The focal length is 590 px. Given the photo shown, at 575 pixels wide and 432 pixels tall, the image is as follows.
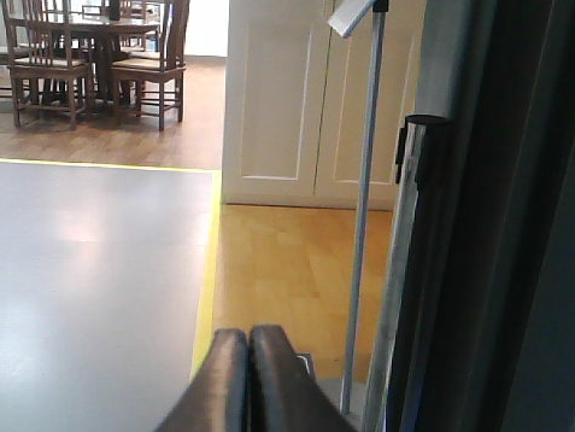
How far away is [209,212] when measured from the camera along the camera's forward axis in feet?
9.18

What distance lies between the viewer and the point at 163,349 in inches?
69.28

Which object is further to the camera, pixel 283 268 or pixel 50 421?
pixel 283 268

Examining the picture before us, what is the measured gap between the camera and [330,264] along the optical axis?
7.843 ft

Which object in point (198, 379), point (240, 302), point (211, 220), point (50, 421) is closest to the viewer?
point (198, 379)

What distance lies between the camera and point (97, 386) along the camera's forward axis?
1.58m

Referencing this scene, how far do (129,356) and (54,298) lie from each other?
442mm

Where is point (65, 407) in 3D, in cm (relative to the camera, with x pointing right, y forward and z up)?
(-56.5, 149.9, -48.8)

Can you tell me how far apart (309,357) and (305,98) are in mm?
1409

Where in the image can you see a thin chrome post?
(358,256)

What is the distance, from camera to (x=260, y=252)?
8.100 feet

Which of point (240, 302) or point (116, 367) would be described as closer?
point (116, 367)

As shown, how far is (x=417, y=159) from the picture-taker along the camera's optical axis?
0.92 meters

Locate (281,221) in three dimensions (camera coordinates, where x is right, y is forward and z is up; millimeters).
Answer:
(-29, 2797, -26)

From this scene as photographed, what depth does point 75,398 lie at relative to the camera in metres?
1.53

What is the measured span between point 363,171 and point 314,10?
171.7 cm

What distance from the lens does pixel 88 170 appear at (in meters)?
3.25

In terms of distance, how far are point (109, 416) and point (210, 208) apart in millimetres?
1475
